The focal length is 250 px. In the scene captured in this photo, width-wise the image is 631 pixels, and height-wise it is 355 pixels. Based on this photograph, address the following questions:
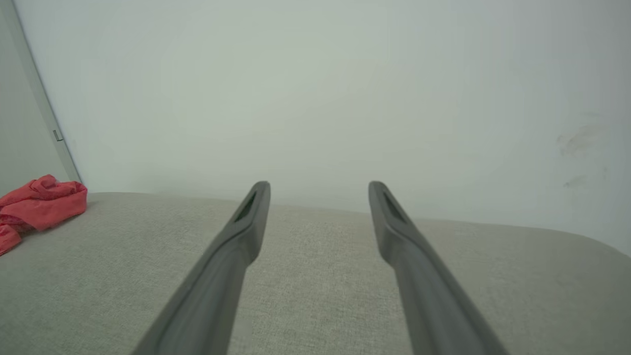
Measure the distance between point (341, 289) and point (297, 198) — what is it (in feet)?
1.312

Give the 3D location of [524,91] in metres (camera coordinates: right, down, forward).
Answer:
(0.409, -0.169, 0.469)

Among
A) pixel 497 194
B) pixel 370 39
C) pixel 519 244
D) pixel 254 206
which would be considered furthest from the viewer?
pixel 497 194

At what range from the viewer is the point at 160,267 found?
319 mm

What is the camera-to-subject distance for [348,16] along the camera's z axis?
48.4 cm

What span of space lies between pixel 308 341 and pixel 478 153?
0.515 metres

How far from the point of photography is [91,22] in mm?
595

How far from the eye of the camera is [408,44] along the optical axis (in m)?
0.481

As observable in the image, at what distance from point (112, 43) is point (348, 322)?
81.8cm

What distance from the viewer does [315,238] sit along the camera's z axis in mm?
373

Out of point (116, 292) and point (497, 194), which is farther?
point (497, 194)

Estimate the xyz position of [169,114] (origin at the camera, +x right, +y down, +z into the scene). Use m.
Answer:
(-0.389, -0.167, 0.651)

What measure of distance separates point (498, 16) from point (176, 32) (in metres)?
0.674

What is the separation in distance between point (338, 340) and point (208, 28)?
2.099ft

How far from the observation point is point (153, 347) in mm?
52

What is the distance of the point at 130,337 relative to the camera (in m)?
0.232

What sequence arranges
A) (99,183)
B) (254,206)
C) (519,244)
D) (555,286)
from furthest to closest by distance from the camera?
(99,183) > (519,244) > (555,286) > (254,206)

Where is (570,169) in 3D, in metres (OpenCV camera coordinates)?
(0.542, -0.017, 0.503)

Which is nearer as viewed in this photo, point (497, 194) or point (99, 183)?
point (497, 194)

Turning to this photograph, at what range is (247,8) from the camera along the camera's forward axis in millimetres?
515

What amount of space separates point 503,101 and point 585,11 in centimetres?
19.4

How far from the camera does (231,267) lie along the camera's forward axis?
7.4cm

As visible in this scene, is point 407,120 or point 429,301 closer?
point 429,301
